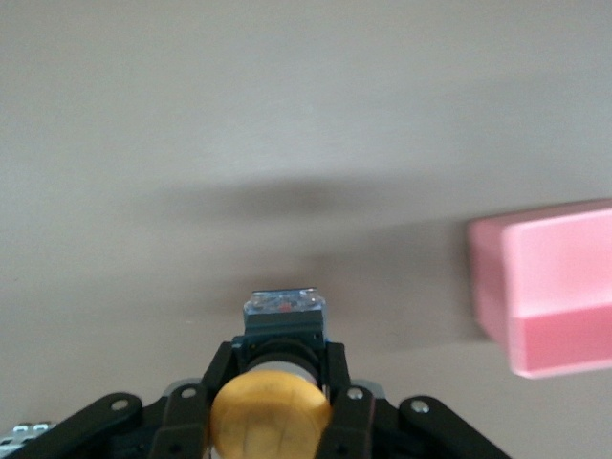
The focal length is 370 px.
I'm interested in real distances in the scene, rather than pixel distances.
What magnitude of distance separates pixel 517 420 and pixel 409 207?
0.226 meters

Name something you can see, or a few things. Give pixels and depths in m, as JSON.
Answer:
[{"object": "yellow button", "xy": [272, 415], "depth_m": 0.107}, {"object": "pink box", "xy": [555, 287], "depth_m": 0.316}]

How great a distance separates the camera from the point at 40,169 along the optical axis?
0.294 meters

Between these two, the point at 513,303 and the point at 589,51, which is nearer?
the point at 513,303

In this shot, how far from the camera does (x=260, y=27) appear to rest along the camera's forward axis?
28.3cm

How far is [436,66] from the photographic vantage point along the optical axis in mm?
290

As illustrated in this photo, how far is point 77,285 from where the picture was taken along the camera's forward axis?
30.9 centimetres

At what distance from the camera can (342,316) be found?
1.048 feet

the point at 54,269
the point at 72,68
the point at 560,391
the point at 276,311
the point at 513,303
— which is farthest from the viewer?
the point at 560,391

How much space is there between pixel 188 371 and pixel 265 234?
0.140 meters

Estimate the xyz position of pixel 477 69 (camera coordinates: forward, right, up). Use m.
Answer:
(0.292, 0.134, 0.128)

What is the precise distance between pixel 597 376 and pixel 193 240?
1.252ft

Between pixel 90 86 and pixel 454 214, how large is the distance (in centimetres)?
31.0

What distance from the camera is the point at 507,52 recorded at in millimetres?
290

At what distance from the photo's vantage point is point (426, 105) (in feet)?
0.967

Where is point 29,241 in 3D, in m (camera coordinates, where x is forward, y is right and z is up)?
(0.303, -0.231, -0.009)

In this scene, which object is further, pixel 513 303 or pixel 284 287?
pixel 284 287

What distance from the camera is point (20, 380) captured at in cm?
32.0
